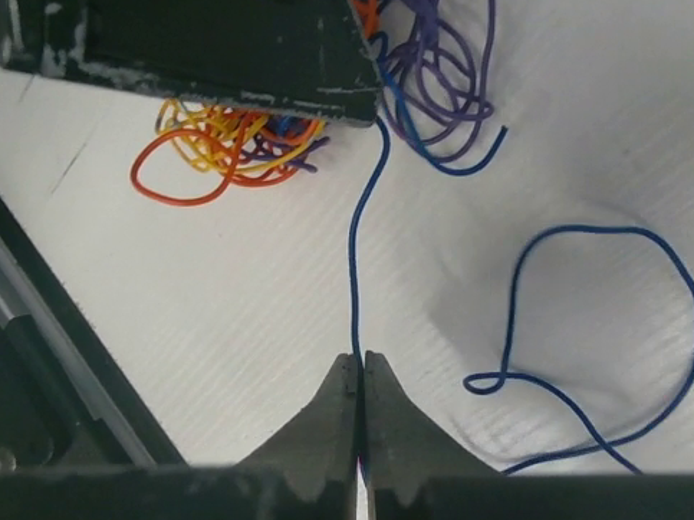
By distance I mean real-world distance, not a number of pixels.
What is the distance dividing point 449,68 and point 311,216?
0.216 ft

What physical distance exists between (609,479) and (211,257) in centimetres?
19.9

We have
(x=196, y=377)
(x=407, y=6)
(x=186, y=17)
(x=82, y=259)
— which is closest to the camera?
(x=186, y=17)

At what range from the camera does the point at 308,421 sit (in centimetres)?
9.6

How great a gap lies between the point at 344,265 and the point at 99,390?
141mm

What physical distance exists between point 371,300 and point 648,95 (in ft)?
0.331

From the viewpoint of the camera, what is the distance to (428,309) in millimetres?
181

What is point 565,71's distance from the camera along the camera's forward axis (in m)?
0.157

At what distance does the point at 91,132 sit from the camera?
0.239 meters

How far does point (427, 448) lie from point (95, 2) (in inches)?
3.48

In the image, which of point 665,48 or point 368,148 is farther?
point 368,148

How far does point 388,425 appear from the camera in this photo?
3.63 inches

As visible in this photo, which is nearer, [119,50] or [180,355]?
[119,50]

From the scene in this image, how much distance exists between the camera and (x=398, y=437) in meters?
0.087

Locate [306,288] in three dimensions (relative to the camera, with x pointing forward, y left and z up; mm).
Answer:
(200, 14, -10)

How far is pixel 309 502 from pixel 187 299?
196 millimetres

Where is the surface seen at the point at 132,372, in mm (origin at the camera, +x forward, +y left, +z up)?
(244, 93, -49)

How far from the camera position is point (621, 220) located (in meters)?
0.154

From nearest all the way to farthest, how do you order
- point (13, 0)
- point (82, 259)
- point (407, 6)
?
1. point (13, 0)
2. point (407, 6)
3. point (82, 259)

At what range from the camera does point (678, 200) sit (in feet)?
0.482

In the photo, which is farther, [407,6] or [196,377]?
[196,377]

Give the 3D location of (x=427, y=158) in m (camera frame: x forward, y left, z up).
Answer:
(0.175, -0.025, 0.031)

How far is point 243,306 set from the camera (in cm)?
21.4
